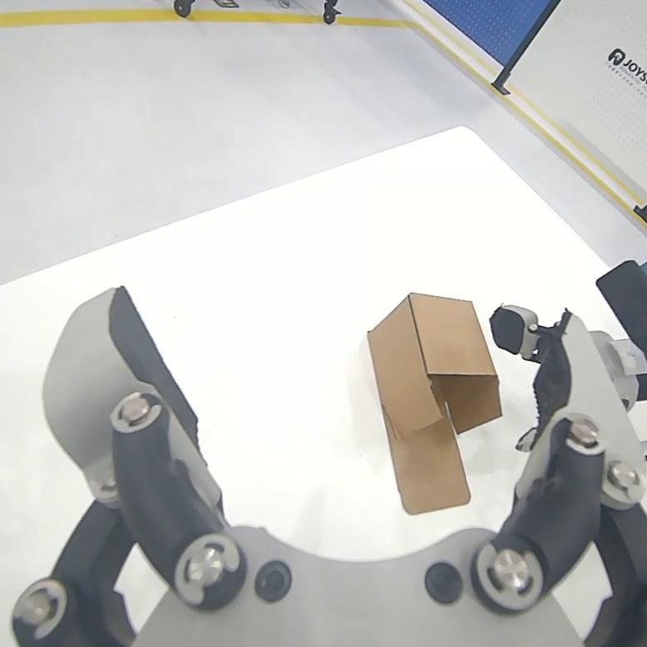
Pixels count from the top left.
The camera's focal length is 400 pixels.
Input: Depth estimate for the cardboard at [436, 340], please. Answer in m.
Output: about 0.359 m
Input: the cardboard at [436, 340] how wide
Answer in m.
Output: about 0.114 m
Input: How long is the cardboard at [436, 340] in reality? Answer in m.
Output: about 0.202 m
